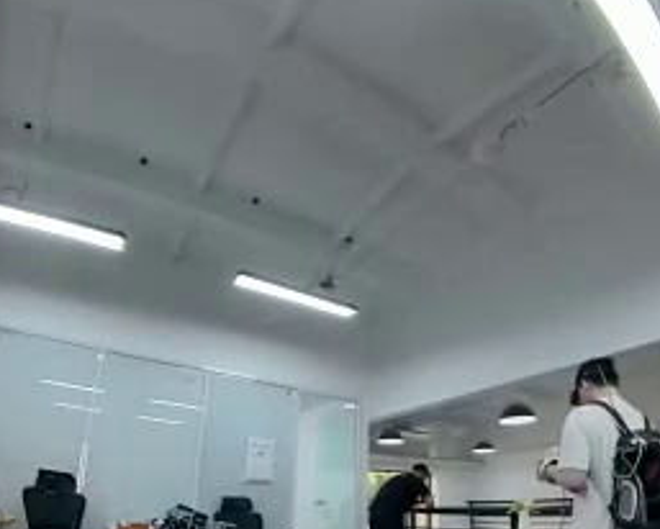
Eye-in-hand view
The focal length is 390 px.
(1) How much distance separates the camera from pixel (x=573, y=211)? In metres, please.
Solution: 3.29m
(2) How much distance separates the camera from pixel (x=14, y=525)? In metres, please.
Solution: 2.36m
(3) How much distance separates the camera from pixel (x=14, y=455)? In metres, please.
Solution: 2.67m
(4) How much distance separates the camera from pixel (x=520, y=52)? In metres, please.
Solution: 2.48m
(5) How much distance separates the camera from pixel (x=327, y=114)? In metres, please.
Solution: 3.06m
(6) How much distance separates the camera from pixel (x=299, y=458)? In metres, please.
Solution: 4.36m
